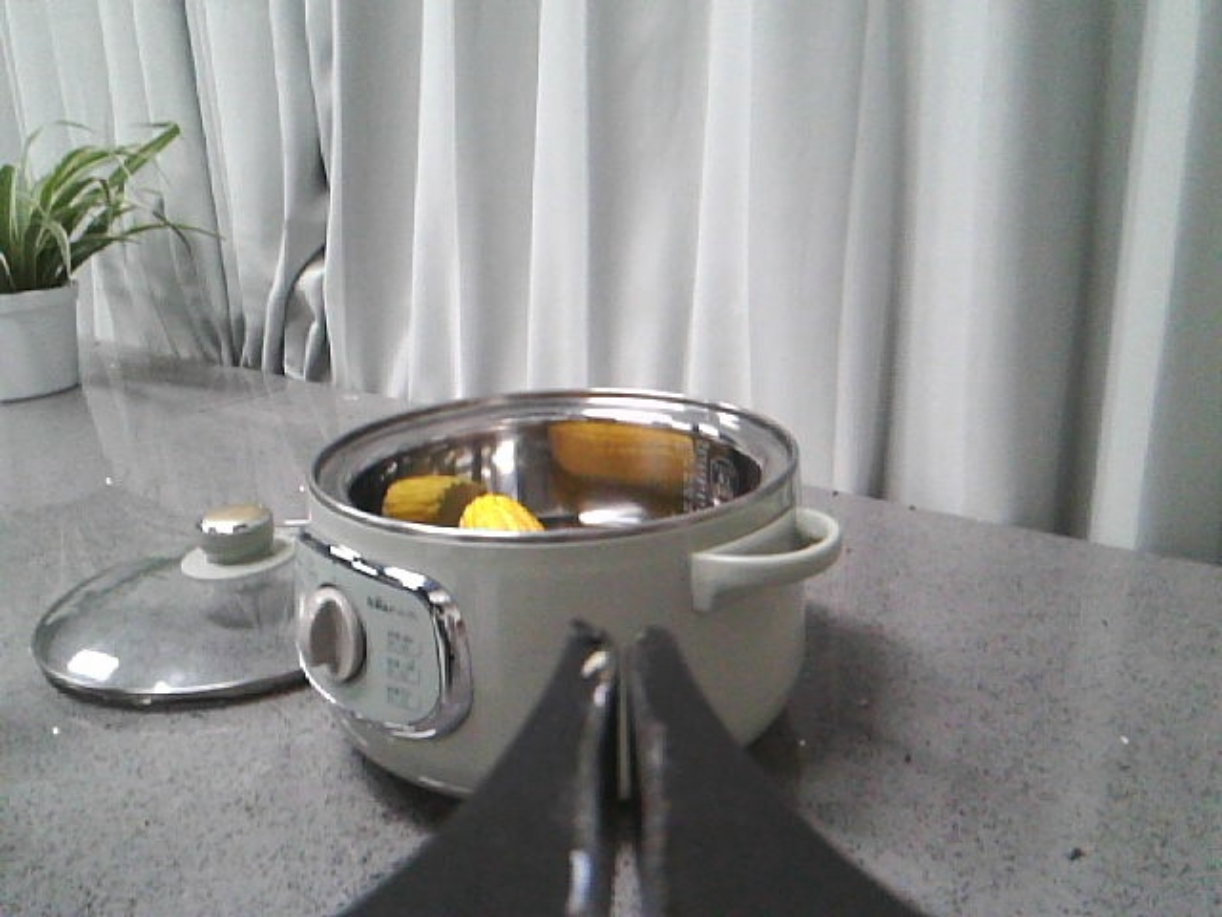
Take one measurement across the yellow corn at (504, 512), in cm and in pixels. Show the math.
Actual span ≈ 3.7 cm
Endpoints: (463, 512), (531, 512)
Apparent span = 531 - 463 = 68 px
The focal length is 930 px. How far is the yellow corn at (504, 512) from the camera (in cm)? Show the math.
Depth = focal length * actual span / apparent span = 930 * 3.7 / 68 = 50.6 cm
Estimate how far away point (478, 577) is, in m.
0.349
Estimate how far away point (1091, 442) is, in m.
0.678
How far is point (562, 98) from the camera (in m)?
0.858
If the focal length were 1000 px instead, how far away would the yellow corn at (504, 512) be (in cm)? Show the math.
Depth = focal length * actual span / apparent span = 1000 * 3.7 / 68 = 54.4 cm
